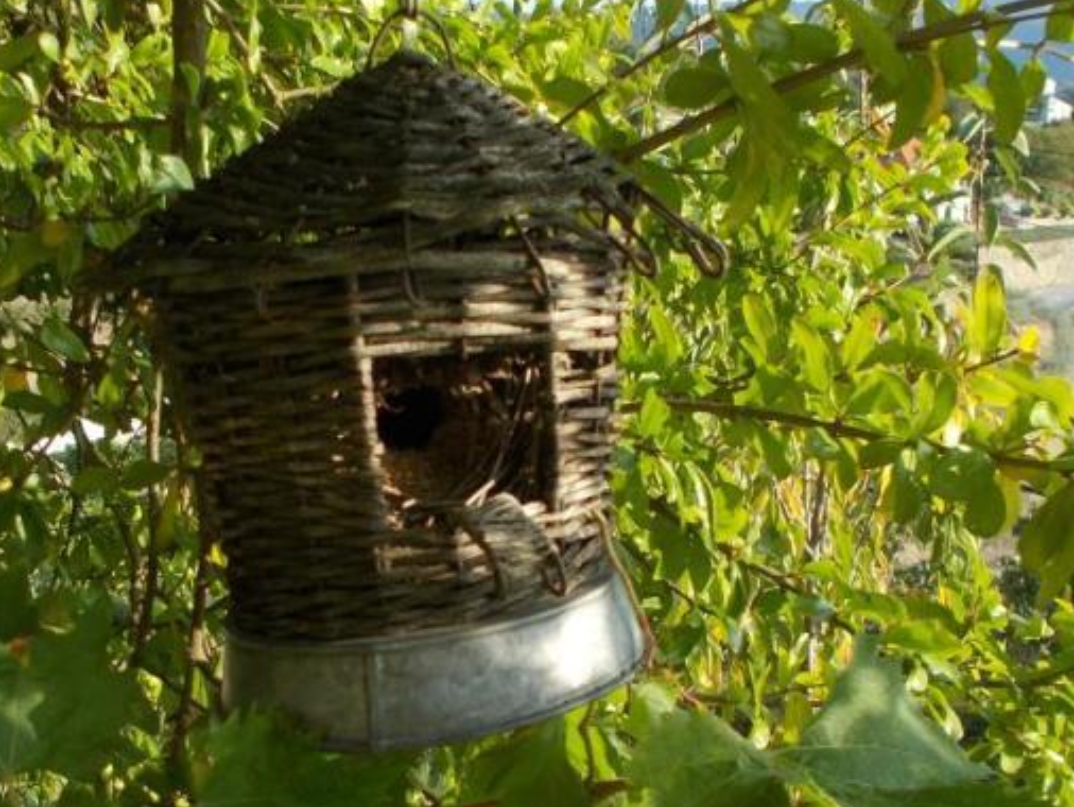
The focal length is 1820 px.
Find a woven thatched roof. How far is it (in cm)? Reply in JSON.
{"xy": [387, 179], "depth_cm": 64.8}
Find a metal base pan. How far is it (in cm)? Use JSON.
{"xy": [448, 674], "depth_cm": 67.3}
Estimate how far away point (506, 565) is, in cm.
68.9
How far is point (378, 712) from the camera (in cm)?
66.8
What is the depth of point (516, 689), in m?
0.68
